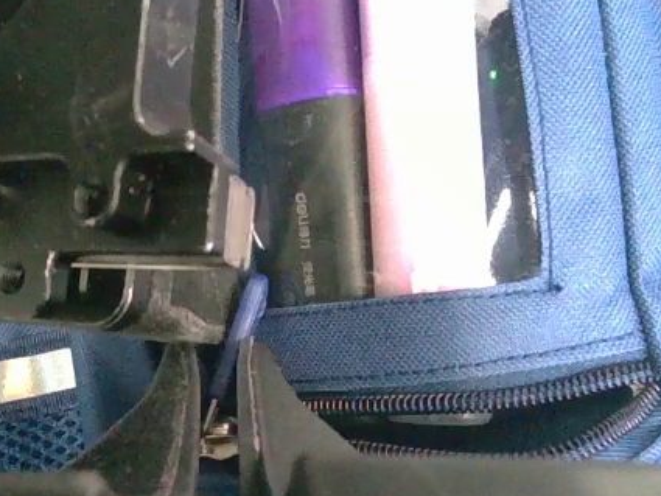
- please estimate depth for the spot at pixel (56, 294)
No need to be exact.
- 7 cm.
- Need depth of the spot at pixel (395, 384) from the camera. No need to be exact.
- 13 cm.
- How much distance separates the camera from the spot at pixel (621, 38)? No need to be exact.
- 14 cm.
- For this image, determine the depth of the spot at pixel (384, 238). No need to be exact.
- 14 cm.
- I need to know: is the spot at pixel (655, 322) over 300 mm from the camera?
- No.
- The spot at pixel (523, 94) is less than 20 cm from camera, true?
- Yes.
